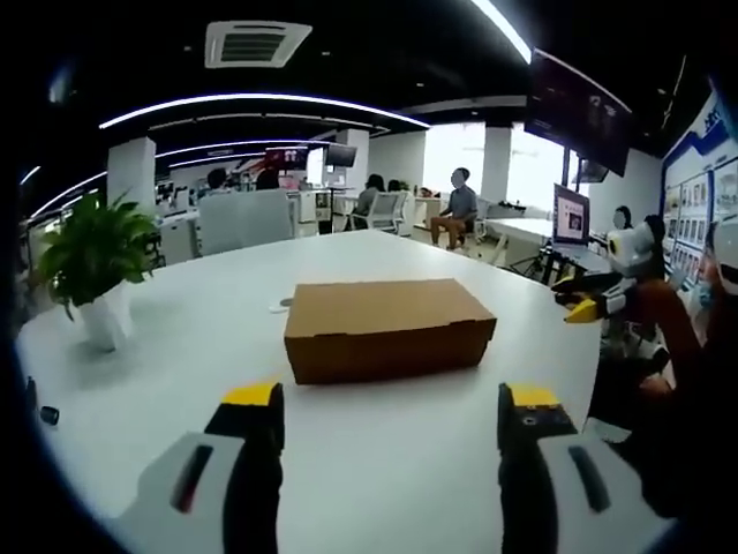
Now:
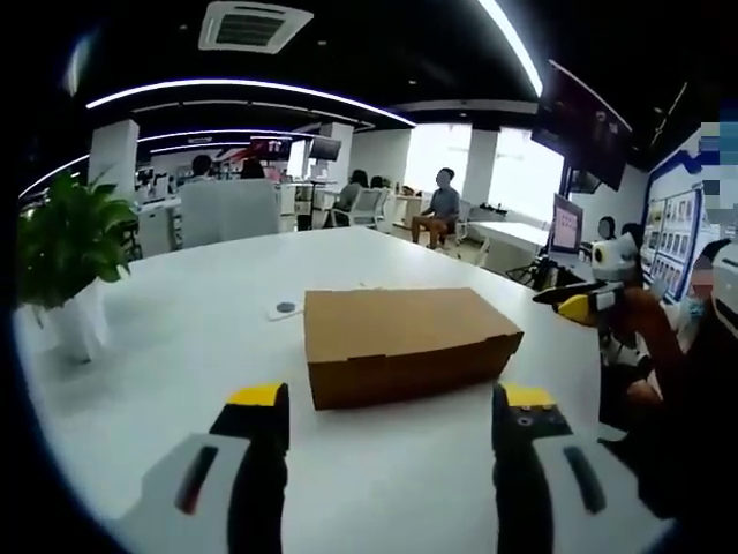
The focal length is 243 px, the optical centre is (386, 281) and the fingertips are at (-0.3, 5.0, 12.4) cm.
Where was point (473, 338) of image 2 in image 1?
[437, 322]
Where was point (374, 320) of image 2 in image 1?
[351, 306]
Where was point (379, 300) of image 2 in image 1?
[362, 290]
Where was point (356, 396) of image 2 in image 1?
[336, 373]
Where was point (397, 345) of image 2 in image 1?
[369, 327]
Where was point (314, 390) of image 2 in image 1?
[295, 365]
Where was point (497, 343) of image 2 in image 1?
[466, 328]
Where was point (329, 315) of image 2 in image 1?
[316, 303]
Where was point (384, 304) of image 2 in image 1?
[366, 293]
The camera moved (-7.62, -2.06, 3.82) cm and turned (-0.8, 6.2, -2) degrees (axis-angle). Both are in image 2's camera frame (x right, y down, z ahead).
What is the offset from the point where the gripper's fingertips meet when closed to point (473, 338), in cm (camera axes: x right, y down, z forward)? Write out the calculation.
Match in image 1: (437, 322)
Lens distortion: small
Corrected for the turn = (437, 322) rotated by (0.8, -6.2, 2) degrees = (409, 319)
Disparity in x = 409 − 473 = -64 px
Pixels from centre = 409 − 386 = 23 px
Depth = (focal length × move right − pixels from centre × move ahead) ÷ disparity = (243 × (-7.62) − 23 × 3.82) ÷ (-64) = (-1851.66 − 87.86) ÷ (-64) = -1939.52 ÷ (-64) = 30.3 cm
Right of the camera ≈ 11.6 cm
Down from the camera ≈ 7.7 cm
From the fingertips = (right, down, depth) − fingertips = (11.6, 7.7, 30.3) − (-0.3, 5.0, 12.4) = (11.9, 2.7, 17.9) cm
Is that point where the fingertips would close? no
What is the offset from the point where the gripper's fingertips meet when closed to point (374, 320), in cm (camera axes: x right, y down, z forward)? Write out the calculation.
Match in image 1: (351, 306)
Lens distortion: small
Corrected for the turn = (351, 306) rotated by (0.8, -6.2, 2) degrees = (323, 301)
Disparity in x = 323 − 374 = -51 px
Pixels from centre = 323 − 386 = -63 px
Depth = (focal length × move right − pixels from centre × move ahead) ÷ disparity = (243 × (-7.62) − (-63) × 3.82) ÷ (-51) = (-1851.66 − (-240.66)) ÷ (-51) = -1611 ÷ (-51) = 31.6 cm
Right of the camera = (x − centre x) × depth ÷ focal length = (374 − 386) × 31.6 ÷ 243 = -1.6 cm
Down from the camera = (y − centre y) × depth ÷ focal length = (320 − 281) × 31.6 ÷ 243 = 5.1 cm
From the fingertips = (right, down, depth) − fingertips = (-1.6, 5.1, 31.6) − (-0.3, 5.0, 12.4) = (-1.3, 0.1, 19.2) cm
Is that point where the fingertips would close? no
